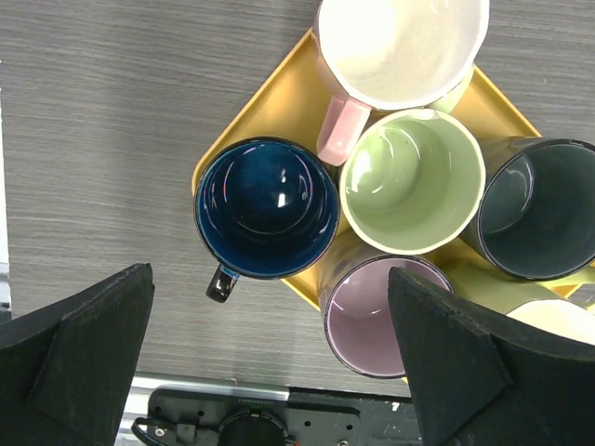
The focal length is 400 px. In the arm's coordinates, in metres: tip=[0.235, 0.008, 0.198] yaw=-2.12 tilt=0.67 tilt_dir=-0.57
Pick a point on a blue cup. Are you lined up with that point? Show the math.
Blue cup: pixel (266, 202)
Going straight down, the gripper lands at: (269, 202)
Error right in the picture ≈ -0.002 m
Error up in the picture ≈ 0.000 m
Picture right, in the arm's axes = (cos(yaw), sin(yaw)) = (cos(-2.12), sin(-2.12)) = (-0.522, -0.853)
Picture up, in the arm's axes = (-sin(yaw), cos(yaw)) = (0.853, -0.522)
Move = error right × picture right + error up × picture up = -0.002 × (-0.522, -0.853) + 0.000 × (0.853, -0.522) = (0.001, 0.002) m
Goal = tip + move = (0.235, 0.008) + (0.001, 0.002) = (0.236, 0.010) m
Distance to move = √(0.001² + 0.002²) = 0.002 m
Lined up (within 0.02 m)? 0.002 < 0.02, so yes
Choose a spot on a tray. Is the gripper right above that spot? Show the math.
Tray: pixel (283, 113)
Going straight down, the gripper lands at: (269, 202)
Error right in the picture ≈ 0.011 m
Error up in the picture ≈ 0.069 m
Picture right, in the arm's axes = (cos(yaw), sin(yaw)) = (cos(-2.12), sin(-2.12)) = (-0.522, -0.853)
Picture up, in the arm's axes = (-sin(yaw), cos(yaw)) = (0.853, -0.522)
Move = error right × picture right + error up × picture up = 0.011 × (-0.522, -0.853) + 0.069 × (0.853, -0.522) = (0.053, -0.045) m
Goal = tip + move = (0.235, 0.008) + (0.053, -0.045) = (0.288, -0.037) m
Distance to move = √(0.053² + (-0.045)²) = 0.070 m
Lined up (within 0.02 m)? 0.070 ≥ 0.02, so no
